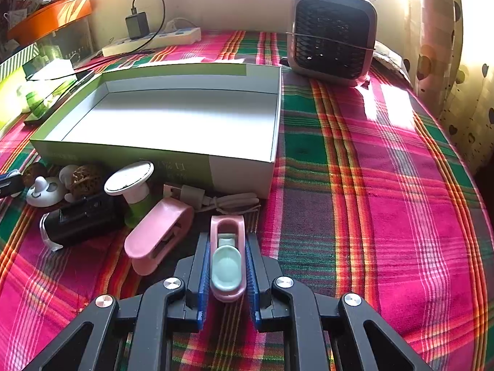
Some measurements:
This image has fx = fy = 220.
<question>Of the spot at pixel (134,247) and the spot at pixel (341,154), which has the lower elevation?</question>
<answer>The spot at pixel (341,154).</answer>
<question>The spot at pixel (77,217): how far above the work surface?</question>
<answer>21 mm.</answer>
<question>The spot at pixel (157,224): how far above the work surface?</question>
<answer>22 mm.</answer>
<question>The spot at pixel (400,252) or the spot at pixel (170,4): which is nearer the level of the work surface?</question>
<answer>The spot at pixel (400,252).</answer>
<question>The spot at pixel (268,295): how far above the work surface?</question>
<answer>41 mm.</answer>
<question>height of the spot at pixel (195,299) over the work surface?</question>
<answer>42 mm.</answer>
